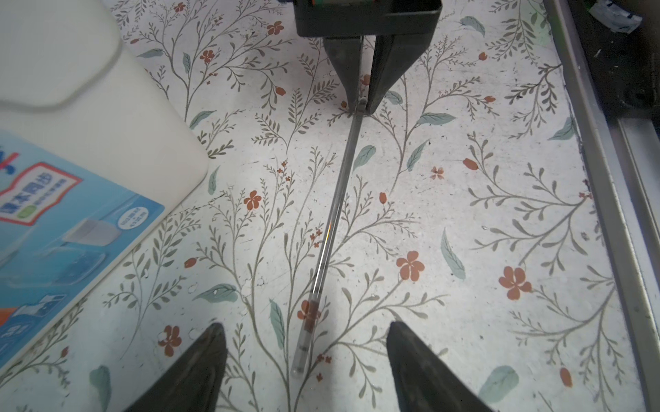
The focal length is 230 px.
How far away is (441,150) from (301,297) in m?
0.149

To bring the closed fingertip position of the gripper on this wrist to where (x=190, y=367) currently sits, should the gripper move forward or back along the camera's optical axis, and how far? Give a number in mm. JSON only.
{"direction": "back", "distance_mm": 25}

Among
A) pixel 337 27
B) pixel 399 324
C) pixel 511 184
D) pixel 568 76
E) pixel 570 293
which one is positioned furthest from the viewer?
pixel 568 76

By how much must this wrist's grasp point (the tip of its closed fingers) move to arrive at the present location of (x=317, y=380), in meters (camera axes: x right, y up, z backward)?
(0.005, -0.050, -0.046)

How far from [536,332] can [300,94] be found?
0.758ft

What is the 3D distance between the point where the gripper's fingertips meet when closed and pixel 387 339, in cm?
3.5

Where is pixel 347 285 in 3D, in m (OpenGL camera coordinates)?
(0.025, -0.051, -0.156)

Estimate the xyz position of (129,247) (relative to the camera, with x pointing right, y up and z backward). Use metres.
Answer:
(-0.132, -0.030, -0.169)

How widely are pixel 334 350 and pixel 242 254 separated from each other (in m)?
0.086

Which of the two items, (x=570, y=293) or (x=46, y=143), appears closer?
(x=46, y=143)

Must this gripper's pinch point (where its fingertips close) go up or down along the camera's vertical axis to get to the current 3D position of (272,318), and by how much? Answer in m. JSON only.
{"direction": "down", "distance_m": 0.020}

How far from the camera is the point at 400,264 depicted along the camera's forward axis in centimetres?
15.6

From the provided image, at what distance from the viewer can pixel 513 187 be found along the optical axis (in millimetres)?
165

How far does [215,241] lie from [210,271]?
0.068 feet

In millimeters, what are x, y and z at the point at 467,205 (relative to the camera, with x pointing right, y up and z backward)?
(112, -1, -164)

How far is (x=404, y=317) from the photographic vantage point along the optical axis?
0.480 ft

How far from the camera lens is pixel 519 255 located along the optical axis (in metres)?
0.151

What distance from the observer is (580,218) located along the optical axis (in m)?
0.154

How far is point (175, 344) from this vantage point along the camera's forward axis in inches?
6.10

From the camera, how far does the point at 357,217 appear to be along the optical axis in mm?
169

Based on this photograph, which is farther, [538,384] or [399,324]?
[538,384]

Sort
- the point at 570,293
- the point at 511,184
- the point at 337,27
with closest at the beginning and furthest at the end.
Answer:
the point at 337,27
the point at 570,293
the point at 511,184

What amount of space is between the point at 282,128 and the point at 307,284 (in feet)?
0.403

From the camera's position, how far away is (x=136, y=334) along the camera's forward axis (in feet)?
0.523

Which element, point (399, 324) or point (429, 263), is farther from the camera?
point (429, 263)

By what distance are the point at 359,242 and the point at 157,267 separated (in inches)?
5.92

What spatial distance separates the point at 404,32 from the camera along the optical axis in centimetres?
11.6
